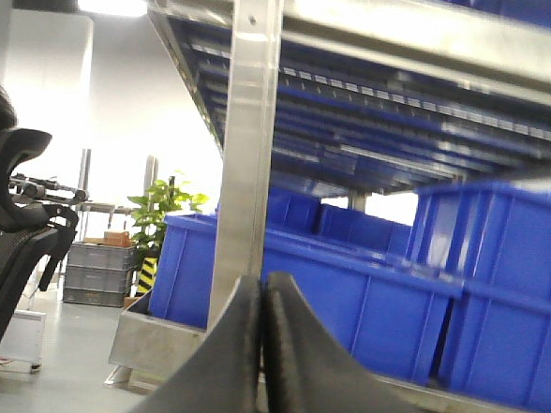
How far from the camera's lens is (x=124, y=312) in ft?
2.181

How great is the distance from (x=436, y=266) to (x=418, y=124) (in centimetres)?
34.6

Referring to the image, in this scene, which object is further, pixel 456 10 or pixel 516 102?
pixel 516 102

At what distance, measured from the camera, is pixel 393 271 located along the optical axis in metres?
0.707

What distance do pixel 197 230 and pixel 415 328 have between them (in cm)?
36.5

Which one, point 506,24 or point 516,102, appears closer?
point 506,24

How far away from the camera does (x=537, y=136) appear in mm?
964

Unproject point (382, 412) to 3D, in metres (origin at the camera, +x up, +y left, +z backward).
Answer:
(-0.028, -0.014, -0.064)

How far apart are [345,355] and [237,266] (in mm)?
528

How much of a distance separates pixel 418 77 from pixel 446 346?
1.416ft

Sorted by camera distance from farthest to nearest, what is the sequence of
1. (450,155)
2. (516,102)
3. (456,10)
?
(450,155)
(516,102)
(456,10)

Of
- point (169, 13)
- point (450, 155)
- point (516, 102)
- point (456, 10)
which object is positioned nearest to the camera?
point (456, 10)

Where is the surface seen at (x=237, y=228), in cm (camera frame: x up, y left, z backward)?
(-3.0, 5.0, -60.6)

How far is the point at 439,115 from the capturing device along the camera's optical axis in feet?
3.179

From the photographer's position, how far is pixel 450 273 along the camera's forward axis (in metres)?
0.795

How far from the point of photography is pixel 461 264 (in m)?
0.771

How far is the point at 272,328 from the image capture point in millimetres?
98

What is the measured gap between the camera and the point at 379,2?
0.636 m

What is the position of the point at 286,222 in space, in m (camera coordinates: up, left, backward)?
(-0.062, -0.042, -1.799)

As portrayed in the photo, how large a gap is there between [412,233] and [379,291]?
324mm

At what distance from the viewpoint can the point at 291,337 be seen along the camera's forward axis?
0.087 metres

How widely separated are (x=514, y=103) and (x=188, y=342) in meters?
0.648

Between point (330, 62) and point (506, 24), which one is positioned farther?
point (330, 62)
